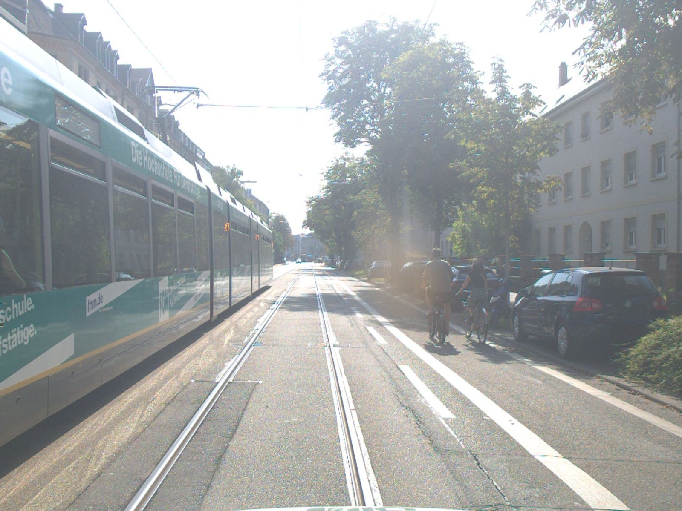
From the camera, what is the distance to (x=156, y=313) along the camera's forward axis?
9.05 meters

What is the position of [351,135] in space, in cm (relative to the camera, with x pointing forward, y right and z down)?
(3885, 61, -645)

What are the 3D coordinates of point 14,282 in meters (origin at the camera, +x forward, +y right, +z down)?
(4.93, -2.36, 0.18)

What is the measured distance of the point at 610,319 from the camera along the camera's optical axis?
10.7 metres

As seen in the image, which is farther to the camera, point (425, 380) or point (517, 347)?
point (517, 347)

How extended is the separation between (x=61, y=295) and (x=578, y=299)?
8586 millimetres

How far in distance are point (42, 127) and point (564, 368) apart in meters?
8.73

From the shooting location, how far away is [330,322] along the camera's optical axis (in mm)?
17232

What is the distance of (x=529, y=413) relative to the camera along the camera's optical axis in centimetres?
728

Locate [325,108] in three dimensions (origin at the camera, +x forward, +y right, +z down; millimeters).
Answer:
(41077, -968, -8363)

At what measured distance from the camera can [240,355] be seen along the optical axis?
11488 mm

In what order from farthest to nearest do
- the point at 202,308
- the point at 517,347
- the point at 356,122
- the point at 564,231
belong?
the point at 564,231 → the point at 356,122 → the point at 517,347 → the point at 202,308

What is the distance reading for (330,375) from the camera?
9328 mm

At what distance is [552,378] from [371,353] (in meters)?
3.12

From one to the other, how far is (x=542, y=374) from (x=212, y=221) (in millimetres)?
7756

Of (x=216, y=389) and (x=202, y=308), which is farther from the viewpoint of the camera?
(x=202, y=308)

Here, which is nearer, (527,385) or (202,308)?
(527,385)

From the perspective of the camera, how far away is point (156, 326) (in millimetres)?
9046

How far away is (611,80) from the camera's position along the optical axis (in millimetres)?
12968

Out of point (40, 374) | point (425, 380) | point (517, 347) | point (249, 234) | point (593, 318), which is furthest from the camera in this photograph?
point (249, 234)

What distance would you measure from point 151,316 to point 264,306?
13.8 meters

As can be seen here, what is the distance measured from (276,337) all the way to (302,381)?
5.17 metres

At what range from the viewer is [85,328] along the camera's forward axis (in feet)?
20.4
